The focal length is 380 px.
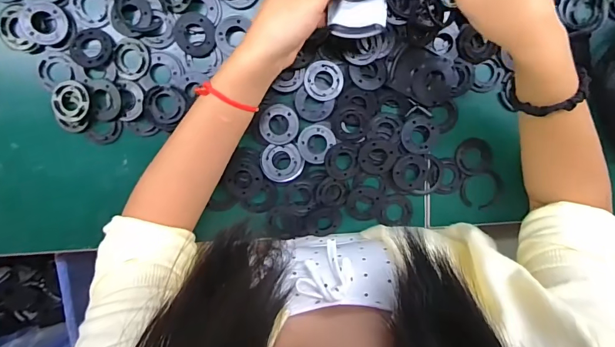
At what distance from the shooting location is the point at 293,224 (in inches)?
18.27

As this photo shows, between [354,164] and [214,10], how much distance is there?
9.17 inches

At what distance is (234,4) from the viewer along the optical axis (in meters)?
0.429

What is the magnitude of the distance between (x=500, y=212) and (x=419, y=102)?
0.171 metres

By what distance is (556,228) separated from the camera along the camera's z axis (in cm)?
36.0

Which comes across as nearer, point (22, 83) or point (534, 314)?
point (534, 314)

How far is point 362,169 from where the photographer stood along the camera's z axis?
45.0 cm

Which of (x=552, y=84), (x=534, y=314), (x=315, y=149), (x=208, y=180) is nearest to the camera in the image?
(x=534, y=314)

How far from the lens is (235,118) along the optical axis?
0.378m

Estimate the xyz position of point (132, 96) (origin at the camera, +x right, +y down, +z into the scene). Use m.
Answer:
(-0.194, -0.085, 0.431)

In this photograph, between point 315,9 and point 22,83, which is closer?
point 315,9

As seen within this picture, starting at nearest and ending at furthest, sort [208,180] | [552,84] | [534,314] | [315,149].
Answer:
[534,314]
[552,84]
[208,180]
[315,149]

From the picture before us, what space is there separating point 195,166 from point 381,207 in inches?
8.76

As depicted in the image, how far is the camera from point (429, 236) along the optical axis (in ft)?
1.308

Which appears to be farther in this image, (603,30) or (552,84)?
(603,30)

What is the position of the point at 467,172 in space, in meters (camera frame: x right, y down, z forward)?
(0.194, -0.001, 0.460)

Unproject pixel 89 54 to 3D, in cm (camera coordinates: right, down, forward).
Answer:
(-23.8, -13.0, 42.4)

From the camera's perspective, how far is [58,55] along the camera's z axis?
16.67 inches

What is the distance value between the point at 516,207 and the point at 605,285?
0.159 meters

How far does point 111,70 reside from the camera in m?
0.430

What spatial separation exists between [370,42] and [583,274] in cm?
29.7

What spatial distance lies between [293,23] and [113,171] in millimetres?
272

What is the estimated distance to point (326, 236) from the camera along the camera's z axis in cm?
47.2
